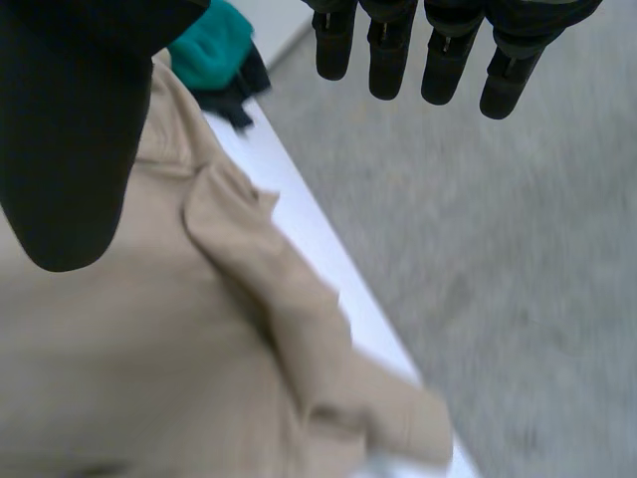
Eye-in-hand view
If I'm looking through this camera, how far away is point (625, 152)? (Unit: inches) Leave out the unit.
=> 18.0
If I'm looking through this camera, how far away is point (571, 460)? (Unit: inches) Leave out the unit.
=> 16.6
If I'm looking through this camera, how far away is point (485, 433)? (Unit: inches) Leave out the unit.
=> 18.6
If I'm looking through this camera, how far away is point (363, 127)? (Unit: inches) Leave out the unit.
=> 26.4
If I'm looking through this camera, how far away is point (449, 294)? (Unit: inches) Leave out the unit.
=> 21.0
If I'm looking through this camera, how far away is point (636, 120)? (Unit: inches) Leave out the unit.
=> 18.0
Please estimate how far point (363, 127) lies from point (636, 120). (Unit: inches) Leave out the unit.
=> 14.5
